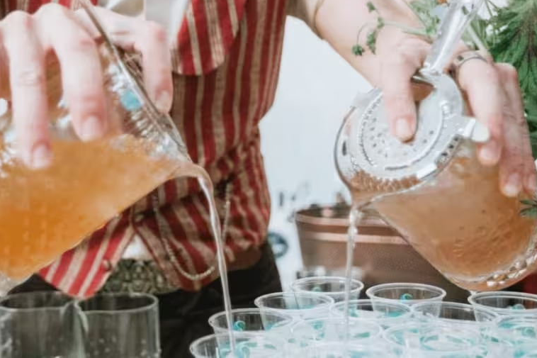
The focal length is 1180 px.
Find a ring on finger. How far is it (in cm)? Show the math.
Pixel: (465, 60)
Edges: (450, 68), (482, 53)
Size in pixels = √((482 - 450)² + (68 - 53)²) = 35 px
Real size ≈ 2.0 cm
Distance from the camera = focal length × real size / size in pixels = 1180 × 2.0 / 35 = 67.4 cm
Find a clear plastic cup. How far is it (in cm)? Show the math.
Pixel: (335, 330)
Edges: (290, 332), (382, 329)
Size in pixels = √((382 - 290)² + (332 - 329)²) = 92 px
Real size ≈ 6.2 cm
Distance from the camera = focal length × real size / size in pixels = 1180 × 6.2 / 92 = 79.5 cm
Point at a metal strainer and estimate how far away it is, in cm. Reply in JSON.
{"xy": [433, 119], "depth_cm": 65.6}
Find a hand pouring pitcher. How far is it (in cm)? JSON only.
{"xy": [52, 198], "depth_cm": 66.2}
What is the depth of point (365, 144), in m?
0.681
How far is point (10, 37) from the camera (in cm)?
62.4
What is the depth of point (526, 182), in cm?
66.7
